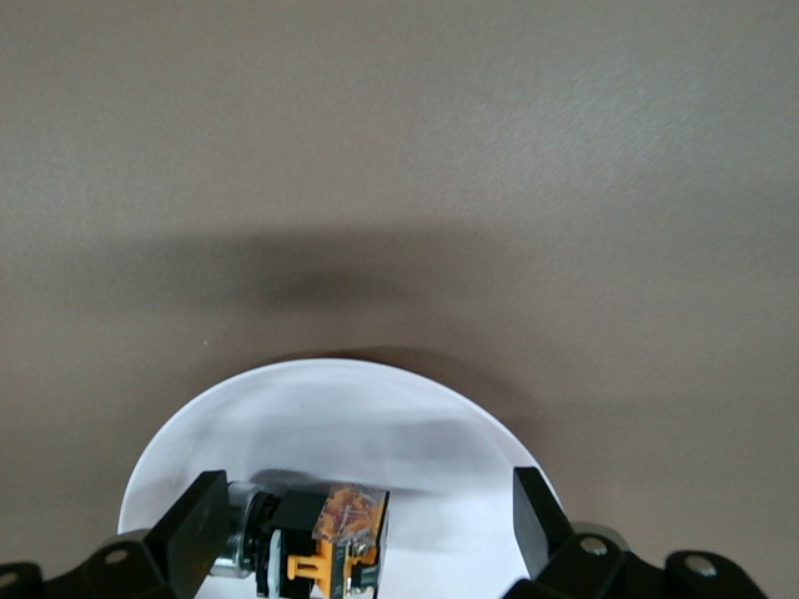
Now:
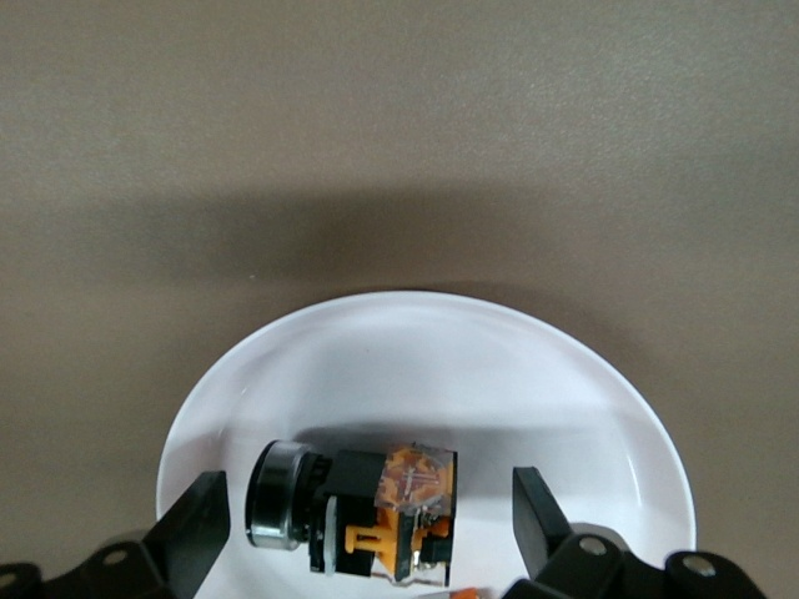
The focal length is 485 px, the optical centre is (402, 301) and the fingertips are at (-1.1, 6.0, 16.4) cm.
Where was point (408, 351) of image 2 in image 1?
[345, 406]
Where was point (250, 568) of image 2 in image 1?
[204, 595]
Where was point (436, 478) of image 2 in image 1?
[368, 514]
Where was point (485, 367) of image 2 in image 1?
[409, 423]
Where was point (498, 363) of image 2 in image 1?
[421, 421]
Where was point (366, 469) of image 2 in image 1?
[310, 506]
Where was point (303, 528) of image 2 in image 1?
[252, 558]
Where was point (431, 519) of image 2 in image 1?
[360, 550]
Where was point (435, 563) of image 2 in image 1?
[364, 588]
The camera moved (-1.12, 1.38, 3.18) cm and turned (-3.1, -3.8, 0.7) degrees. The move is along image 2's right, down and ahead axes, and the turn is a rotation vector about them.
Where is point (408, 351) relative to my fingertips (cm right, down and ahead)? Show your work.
In image 1: (345, 406)
Lens distortion: small
Corrected for the turn = (345, 406) rotated by (3.1, 3.8, -0.7) degrees = (379, 379)
Disparity in x = 379 - 408 = -29 px
Pixels from centre = 379 - 402 = -23 px
Depth = (focal length * move right - pixels from centre * move ahead) / disparity = (485 * (-1.12) - (-23) * 3.18) / (-29) = (-543.2 - (-73.14)) / (-29) = -470.06 / (-29) = 16.2 cm
Right of the camera = (x - centre x) * depth / focal length = (408 - 402) * 16.2 / 485 = 0.2 cm
Down from the camera = (y - centre y) * depth / focal length = (351 - 301) * 16.2 / 485 = 1.7 cm
From the fingertips = (right, down, depth) - fingertips = (0.2, 1.7, 16.2) - (-1.1, 6.0, 16.4) = (1.3, -4.3, -0.2) cm
Between the fingers? no
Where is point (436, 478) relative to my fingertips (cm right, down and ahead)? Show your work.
In image 1: (368, 514)
Lens distortion: small
Corrected for the turn = (368, 514) rotated by (3.1, 3.8, -0.7) degrees = (403, 483)
Disparity in x = 403 - 436 = -33 px
Pixels from centre = 403 - 402 = 1 px
Depth = (focal length * move right - pixels from centre * move ahead) / disparity = (485 * (-1.12) - 1 * 3.18) / (-33) = (-543.2 - 3.18) / (-33) = -546.38 / (-33) = 16.6 cm
Right of the camera = (x - centre x) * depth / focal length = (436 - 402) * 16.6 / 485 = 1.2 cm
Down from the camera = (y - centre y) * depth / focal length = (478 - 301) * 16.6 / 485 = 6.1 cm
From the fingertips = (right, down, depth) - fingertips = (1.2, 6.1, 16.6) - (-1.1, 6.0, 16.4) = (2.3, 0.1, 0.2) cm
Between the fingers? maybe
